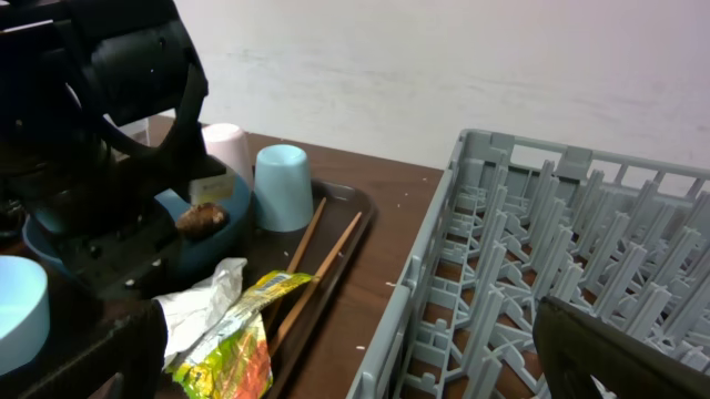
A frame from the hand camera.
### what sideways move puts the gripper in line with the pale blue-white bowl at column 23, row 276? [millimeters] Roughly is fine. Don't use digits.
left: two hundred fifty-two millimetres

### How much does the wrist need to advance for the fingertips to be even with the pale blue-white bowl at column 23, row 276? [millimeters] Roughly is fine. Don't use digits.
one hundred forty-nine millimetres

